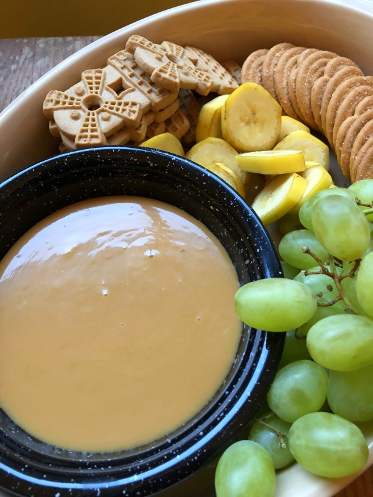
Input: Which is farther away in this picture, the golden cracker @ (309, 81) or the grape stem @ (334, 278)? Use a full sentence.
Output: As for the golden cracker @ (309, 81) and the grape stem @ (334, 278), the farther away is the golden cracker.
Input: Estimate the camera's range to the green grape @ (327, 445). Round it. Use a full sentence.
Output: Seen from the camera, the green grape @ (327, 445) lies at a depth of 25 cm.
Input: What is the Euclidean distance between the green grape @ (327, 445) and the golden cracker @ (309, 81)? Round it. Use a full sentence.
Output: The green grape @ (327, 445) and the golden cracker @ (309, 81) sit about 18 cm from each other.
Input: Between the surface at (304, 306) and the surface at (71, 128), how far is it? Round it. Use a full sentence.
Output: In the real scene, the surface at (71, 128) and the surface at (304, 306) are separated by 14 cm, point to point.
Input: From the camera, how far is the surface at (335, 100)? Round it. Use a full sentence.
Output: The z-distance from the camera to the surface at (335, 100) is 33 cm.
